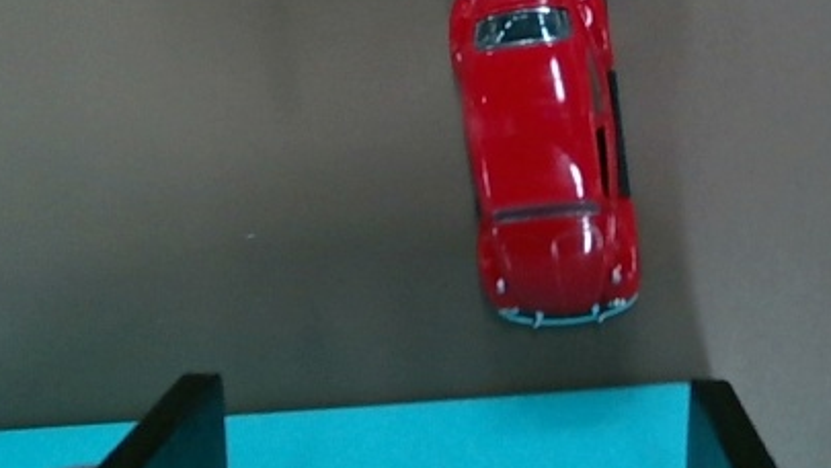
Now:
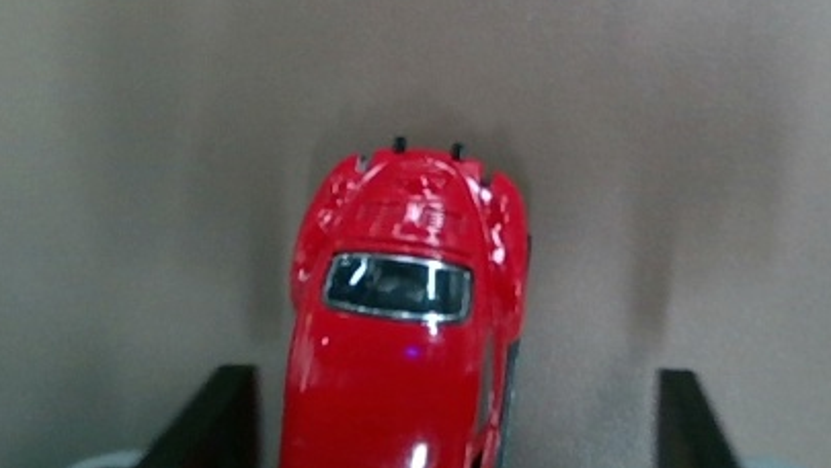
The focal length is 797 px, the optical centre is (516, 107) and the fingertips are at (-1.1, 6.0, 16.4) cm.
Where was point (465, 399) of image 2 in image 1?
[581, 89]
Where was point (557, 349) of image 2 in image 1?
[644, 69]
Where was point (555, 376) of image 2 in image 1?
[648, 89]
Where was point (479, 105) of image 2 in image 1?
out of view
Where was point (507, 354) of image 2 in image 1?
[607, 76]
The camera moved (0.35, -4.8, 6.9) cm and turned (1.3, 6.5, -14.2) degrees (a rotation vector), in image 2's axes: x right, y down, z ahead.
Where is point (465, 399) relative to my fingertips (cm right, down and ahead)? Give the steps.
Same point in image 1: (581, 89)
Lens distortion: small
With the camera's turn undone = (581, 89) rotated by (-1.3, -6.5, 14.2) degrees = (492, 112)
Disparity in y = 112 - 399 = -287 px
Pixels from centre = 112 - 107 = 5 px
Depth = (focal length * move down - pixels from centre * move ahead) / disparity = (797 * (-4.8) - 5 * 6.9) / (-287) = (-3825.6 - 34.5) / (-287) = -3860.1 / (-287) = 13.4 cm
Right of the camera = (x - centre x) * depth / focal length = (465 - 516) * 13.4 / 797 = -0.9 cm
Down from the camera = (y - centre y) * depth / focal length = (399 - 107) * 13.4 / 797 = 4.9 cm
From the fingertips = (right, down, depth) - fingertips = (-0.9, 4.9, 13.4) - (-1.1, 6.0, 16.4) = (0.2, -1.1, -3.0) cm
Would closing now pinch that exact spot? maybe
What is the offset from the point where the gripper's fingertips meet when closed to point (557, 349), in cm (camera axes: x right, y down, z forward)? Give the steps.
Same point in image 1: (644, 69)
Lens distortion: small
With the camera's turn undone = (644, 69) rotated by (-1.3, -6.5, 14.2) degrees = (556, 108)
Disparity in y = 108 - 349 = -241 px
Pixels from centre = 108 - 107 = 1 px
Depth = (focal length * move down - pixels from centre * move ahead) / disparity = (797 * (-4.8) - 1 * 6.9) / (-241) = (-3825.6 - 6.9) / (-241) = -3832.5 / (-241) = 15.9 cm
Right of the camera = (x - centre x) * depth / focal length = (557 - 516) * 15.9 / 797 = 0.8 cm
Down from the camera = (y - centre y) * depth / focal length = (349 - 107) * 15.9 / 797 = 4.8 cm
From the fingertips = (right, down, depth) - fingertips = (0.8, 4.8, 15.9) - (-1.1, 6.0, 16.4) = (1.9, -1.2, -0.5) cm
Would closing now pinch that exact spot? maybe
